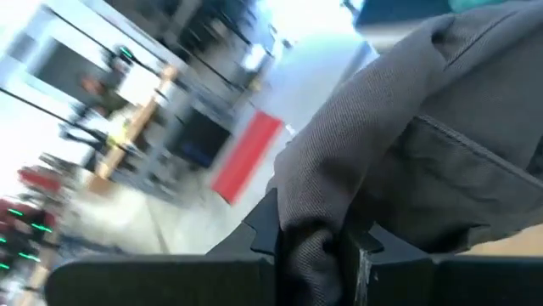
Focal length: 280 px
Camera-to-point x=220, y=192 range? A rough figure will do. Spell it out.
two hundred forty-five centimetres

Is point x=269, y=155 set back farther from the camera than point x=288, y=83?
nope

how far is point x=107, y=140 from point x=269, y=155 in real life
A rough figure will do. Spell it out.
one hundred seventy-two centimetres

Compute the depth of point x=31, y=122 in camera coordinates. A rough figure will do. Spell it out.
two hundred eighty-four centimetres

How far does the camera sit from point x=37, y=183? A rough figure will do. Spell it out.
three hundred centimetres

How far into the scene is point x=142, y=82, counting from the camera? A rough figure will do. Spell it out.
two hundred fifty-five centimetres

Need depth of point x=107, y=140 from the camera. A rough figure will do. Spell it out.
two hundred seventy-three centimetres

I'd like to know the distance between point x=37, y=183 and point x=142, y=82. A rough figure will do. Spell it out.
one hundred seventy-seven centimetres

